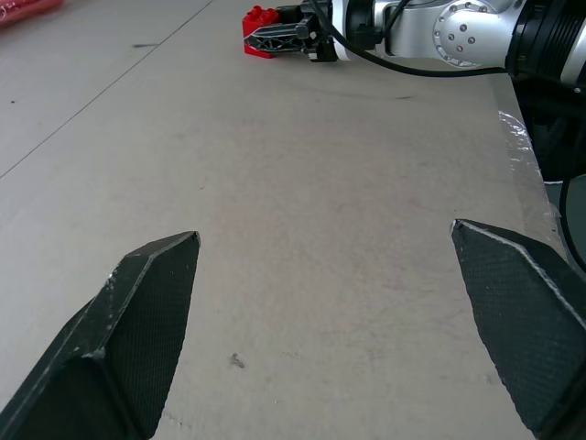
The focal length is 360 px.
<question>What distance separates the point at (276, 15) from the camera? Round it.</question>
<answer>About 37 cm.</answer>
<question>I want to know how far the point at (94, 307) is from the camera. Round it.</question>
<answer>About 6 cm.</answer>
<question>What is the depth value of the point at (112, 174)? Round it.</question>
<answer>About 27 cm.</answer>
